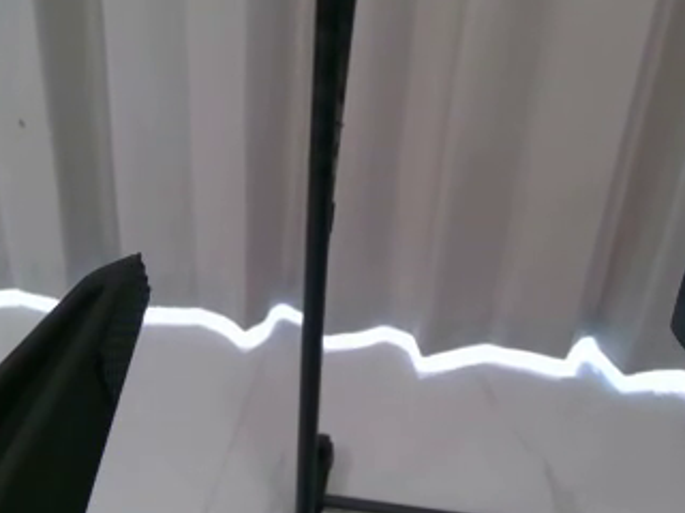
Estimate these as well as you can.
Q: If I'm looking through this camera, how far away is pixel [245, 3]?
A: about 1136 millimeters
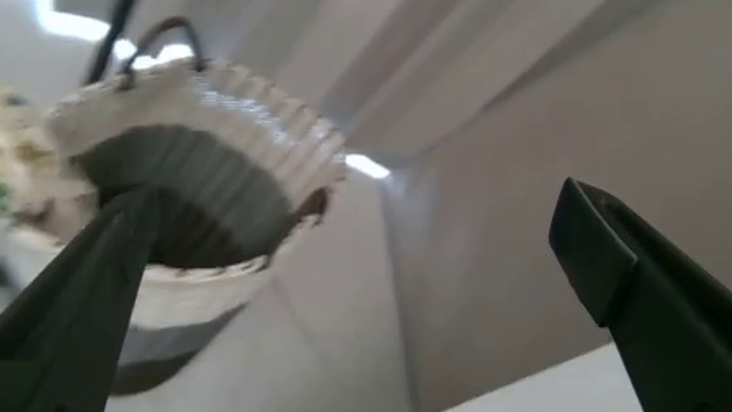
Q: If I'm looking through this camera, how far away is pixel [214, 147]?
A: about 901 millimeters
